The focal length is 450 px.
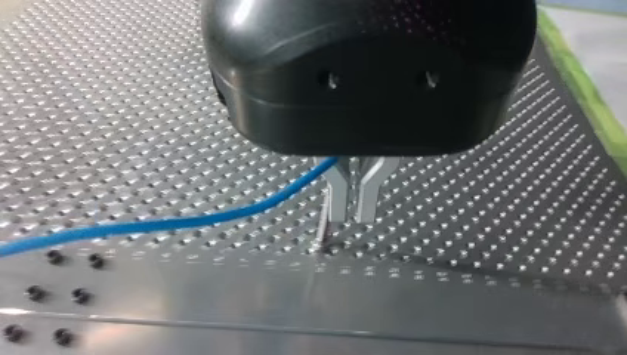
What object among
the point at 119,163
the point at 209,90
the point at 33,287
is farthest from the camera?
the point at 209,90

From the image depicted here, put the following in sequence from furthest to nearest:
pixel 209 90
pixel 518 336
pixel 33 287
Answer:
pixel 209 90 > pixel 518 336 > pixel 33 287

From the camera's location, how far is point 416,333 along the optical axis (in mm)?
325

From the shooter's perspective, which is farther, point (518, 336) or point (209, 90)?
point (209, 90)

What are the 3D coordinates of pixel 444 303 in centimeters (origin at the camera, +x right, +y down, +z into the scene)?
(9.6, 8.6, 34.5)

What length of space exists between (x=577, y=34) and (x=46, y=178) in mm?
808

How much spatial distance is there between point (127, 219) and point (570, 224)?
0.396m

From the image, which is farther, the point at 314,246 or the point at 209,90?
the point at 209,90

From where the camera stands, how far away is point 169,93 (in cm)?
49.7

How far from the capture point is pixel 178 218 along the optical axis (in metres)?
0.359

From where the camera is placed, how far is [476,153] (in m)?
0.485

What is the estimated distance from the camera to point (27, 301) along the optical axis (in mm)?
305

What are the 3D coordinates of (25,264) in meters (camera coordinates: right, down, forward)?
(-0.212, 0.052, 0.326)

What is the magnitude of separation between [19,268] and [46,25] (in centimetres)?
38.4

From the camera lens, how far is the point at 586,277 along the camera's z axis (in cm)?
38.1

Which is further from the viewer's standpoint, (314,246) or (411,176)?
(411,176)

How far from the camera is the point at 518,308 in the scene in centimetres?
35.1

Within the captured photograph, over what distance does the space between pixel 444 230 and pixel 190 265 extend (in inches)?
8.61

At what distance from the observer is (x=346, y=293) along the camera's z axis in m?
0.341

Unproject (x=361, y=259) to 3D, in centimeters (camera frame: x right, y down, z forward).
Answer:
(3.5, 5.5, 36.5)

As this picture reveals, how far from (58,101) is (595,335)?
532mm

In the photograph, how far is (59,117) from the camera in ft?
1.459

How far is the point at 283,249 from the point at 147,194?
0.129m
